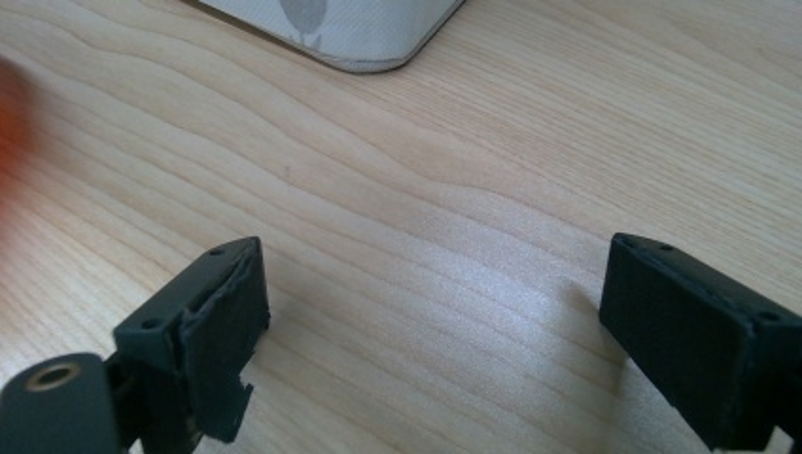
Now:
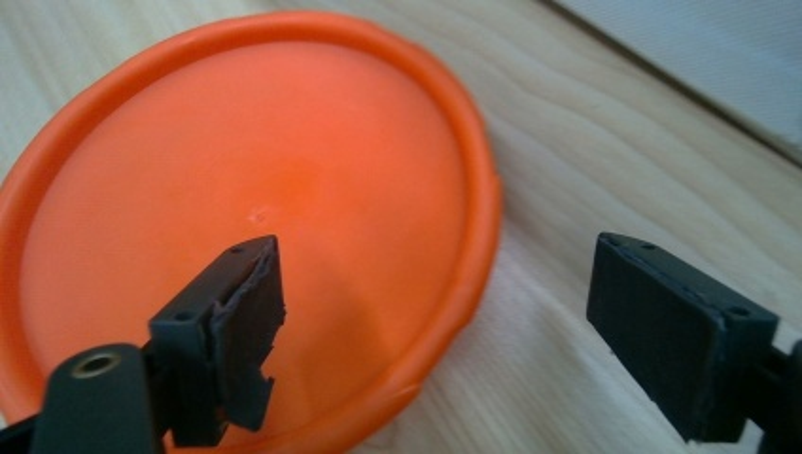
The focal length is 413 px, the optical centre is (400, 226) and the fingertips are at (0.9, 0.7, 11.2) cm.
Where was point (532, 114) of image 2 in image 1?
[96, 65]
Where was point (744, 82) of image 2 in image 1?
out of view
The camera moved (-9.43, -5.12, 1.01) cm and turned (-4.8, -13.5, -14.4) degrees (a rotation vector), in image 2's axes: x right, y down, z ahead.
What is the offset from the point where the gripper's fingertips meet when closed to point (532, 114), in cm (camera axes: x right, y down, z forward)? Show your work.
Same point in image 1: (96, 65)
Lens distortion: small
Without the rotation = (96, 65) rotated by (4.8, 13.5, 14.4) degrees = (263, -8)
Parallax in x = 263 - 532 = -269 px
Pixels from centre = 263 - 400 = -137 px
Depth = (focal length * move right - pixels from centre * move ahead) / parallax = (413 * (-9.43) - (-137) * 1.01) / (-269) = (-3894.59 - (-138.37)) / (-269) = -3756.22 / (-269) = 14.0 cm
Right of the camera = (x - centre x) * depth / focal length = (532 - 400) * 14.0 / 413 = 4.5 cm
Down from the camera = (y - centre y) * depth / focal length = (114 - 226) * 14.0 / 413 = -3.8 cm
From the fingertips = (right, down, depth) - fingertips = (4.5, -3.8, 14.0) - (0.9, 0.7, 11.2) = (3.6, -4.5, 2.8) cm
Is that point where the fingertips would close? no
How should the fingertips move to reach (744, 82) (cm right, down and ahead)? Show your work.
Same point in image 1: out of view, so can't triangulate
Depth ~ 12.1 cm
Right of the camera = (x - centre x) * depth / focal length = (744 - 400) * 12.1 / 413 = 10.1 cm
Down from the camera = (y - centre y) * depth / focal length = (82 - 226) * 12.1 / 413 = -4.2 cm
From the fingertips = (right, down, depth) - fingertips = (10.1, -4.2, 12.1) - (0.9, 0.7, 11.2) = (9.2, -4.9, 0.9) cm
Is that point where the fingertips would close? no
